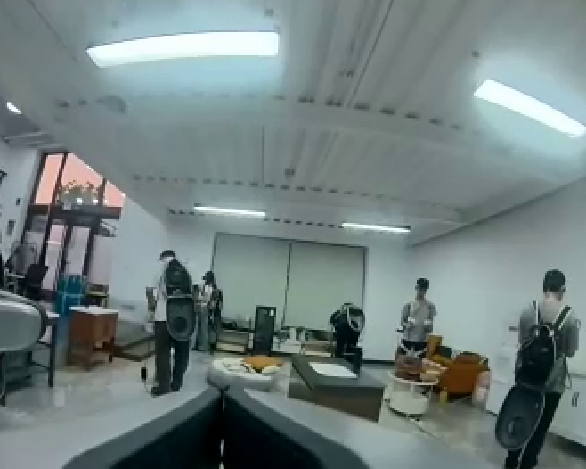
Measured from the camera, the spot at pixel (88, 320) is 102.3 in away.
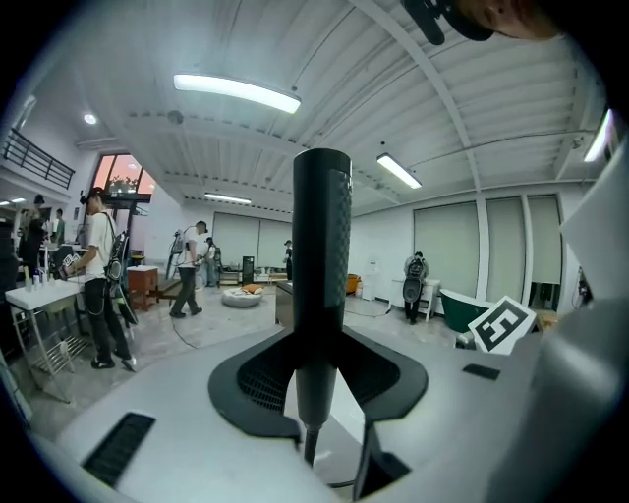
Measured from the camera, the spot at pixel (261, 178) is 122.3 in away.
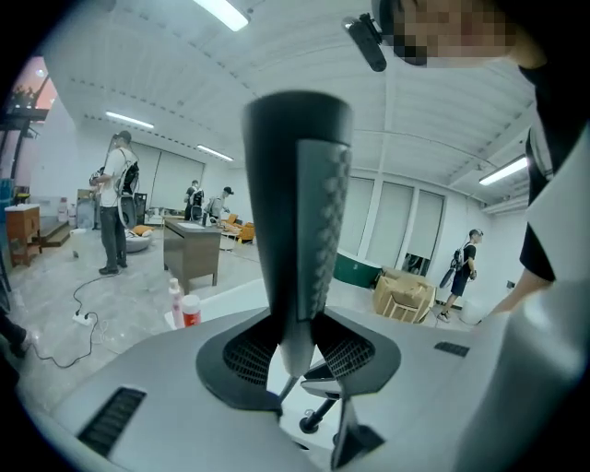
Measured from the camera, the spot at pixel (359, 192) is 132.1 in away.
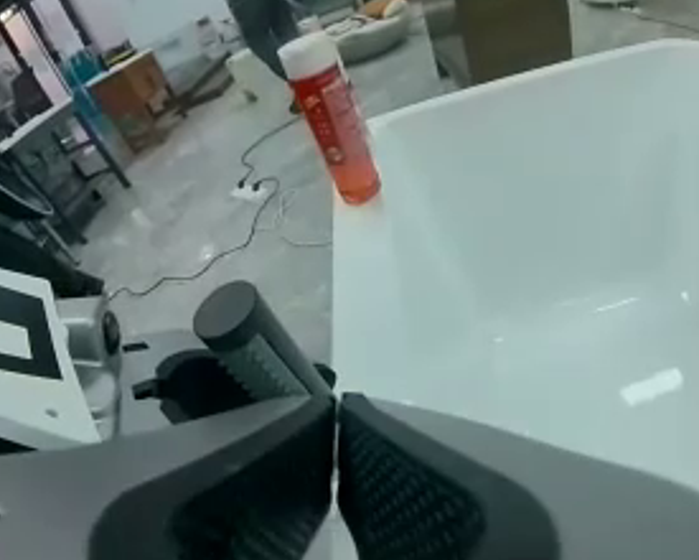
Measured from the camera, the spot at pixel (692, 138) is 22.0 in away.
